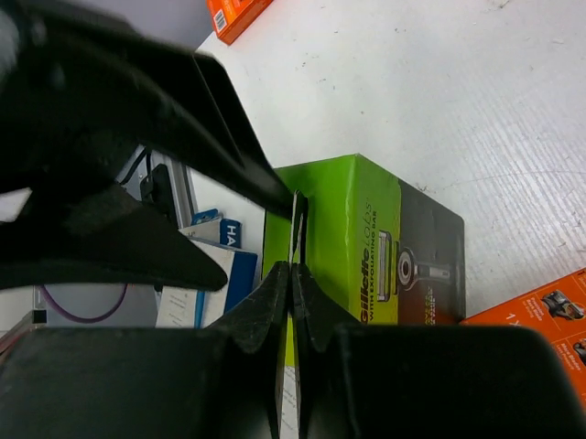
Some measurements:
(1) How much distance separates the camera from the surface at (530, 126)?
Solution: Somewhere near 276 millimeters.
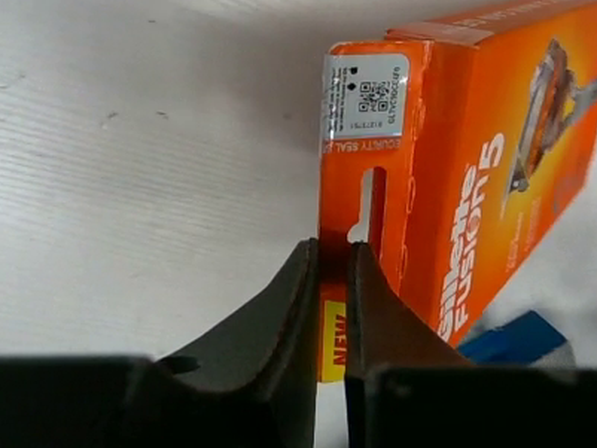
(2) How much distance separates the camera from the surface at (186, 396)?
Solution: Somewhere near 41 millimeters.
